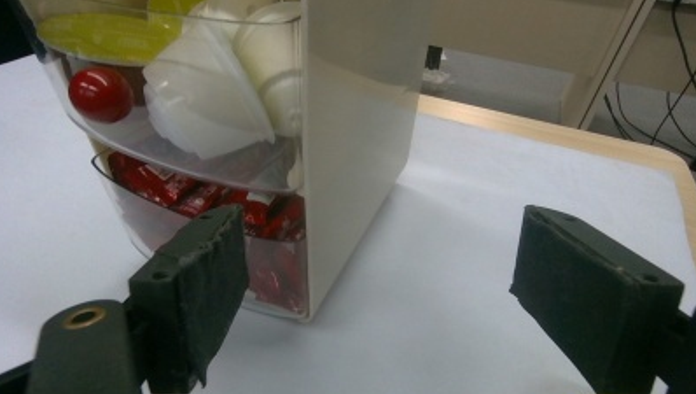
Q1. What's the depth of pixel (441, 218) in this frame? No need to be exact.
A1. 28 cm.

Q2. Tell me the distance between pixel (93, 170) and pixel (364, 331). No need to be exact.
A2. 25 cm.

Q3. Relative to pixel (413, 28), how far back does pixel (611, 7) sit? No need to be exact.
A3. 102 cm.

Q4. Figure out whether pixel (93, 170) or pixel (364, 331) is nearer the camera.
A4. Pixel (364, 331).

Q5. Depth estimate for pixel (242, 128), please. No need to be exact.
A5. 13 cm.

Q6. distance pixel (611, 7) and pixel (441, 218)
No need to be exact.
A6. 136 cm.

